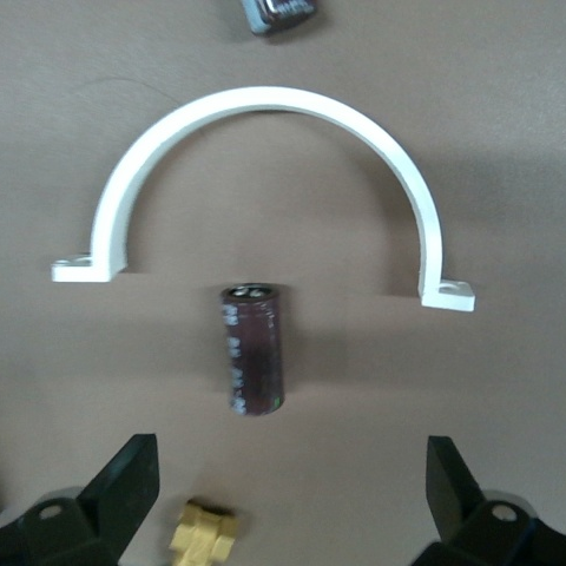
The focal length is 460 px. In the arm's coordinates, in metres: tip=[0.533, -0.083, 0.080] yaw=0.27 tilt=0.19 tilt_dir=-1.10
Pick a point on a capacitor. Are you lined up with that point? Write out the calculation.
Capacitor: pixel (252, 350)
Spot straight below the gripper: (295, 357)
Error right in the picture ≈ -0.019 m
Error up in the picture ≈ 0.018 m
Picture right, in the arm's axes = (cos(yaw), sin(yaw)) = (cos(0.27), sin(0.27)) = (0.964, 0.267)
Picture up, in the arm's axes = (-sin(yaw), cos(yaw)) = (-0.267, 0.964)
Move = error right × picture right + error up × picture up = -0.019 × (0.964, 0.267) + 0.018 × (-0.267, 0.964) = (-0.023, 0.012) m
Target = tip + move = (0.533, -0.083) + (-0.023, 0.012) = (0.510, -0.071) m
Distance to move = √((-0.023)² + 0.012²) = 0.026 m
Lined up (within 0.02 m)? 0.026 ≥ 0.02, so no
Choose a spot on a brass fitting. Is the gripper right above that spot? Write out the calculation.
Brass fitting: pixel (202, 533)
Spot straight below the gripper: (295, 357)
Error right in the picture ≈ -0.057 m
Error up in the picture ≈ -0.101 m
Picture right, in the arm's axes = (cos(yaw), sin(yaw)) = (cos(0.27), sin(0.27)) = (0.964, 0.267)
Picture up, in the arm's axes = (-sin(yaw), cos(yaw)) = (-0.267, 0.964)
Move = error right × picture right + error up × picture up = -0.057 × (0.964, 0.267) + (-0.101) × (-0.267, 0.964) = (-0.028, -0.113) m
Target = tip + move = (0.533, -0.083) + (-0.028, -0.113) = (0.505, -0.196) m
Distance to move = √((-0.028)² + (-0.113)²) = 0.116 m
Lined up (within 0.02 m)? 0.116 ≥ 0.02, so no
